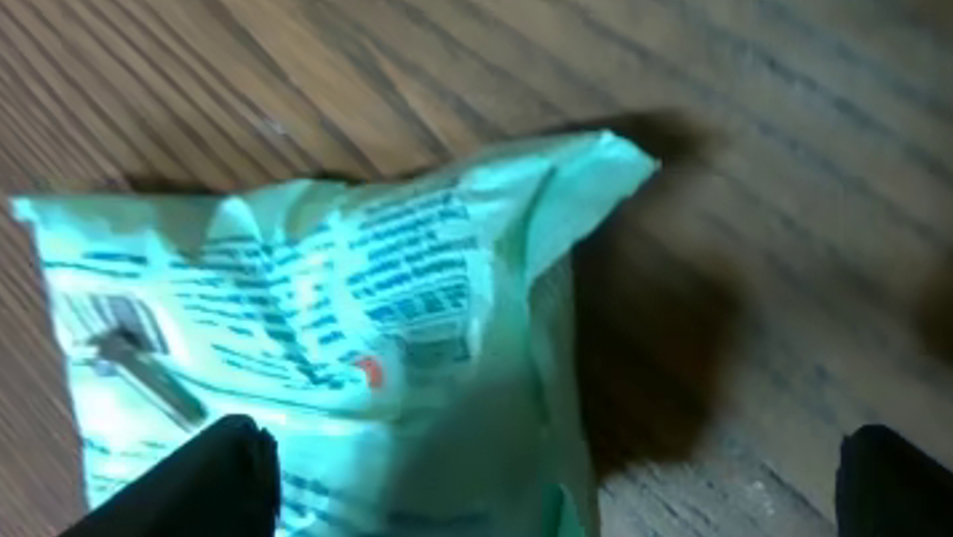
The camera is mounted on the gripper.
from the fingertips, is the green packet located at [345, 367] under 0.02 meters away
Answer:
no
